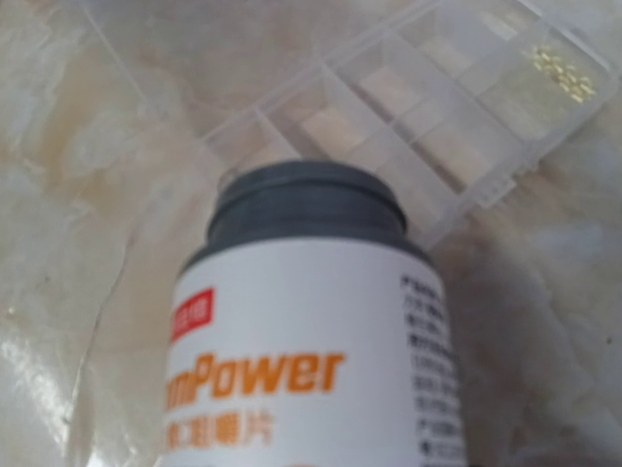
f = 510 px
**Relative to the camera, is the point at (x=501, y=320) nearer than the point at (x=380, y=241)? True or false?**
false

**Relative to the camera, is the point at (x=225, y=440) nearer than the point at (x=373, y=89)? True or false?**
true

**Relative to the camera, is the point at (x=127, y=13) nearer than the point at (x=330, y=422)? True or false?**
false

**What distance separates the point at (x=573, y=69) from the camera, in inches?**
around 6.6 inches

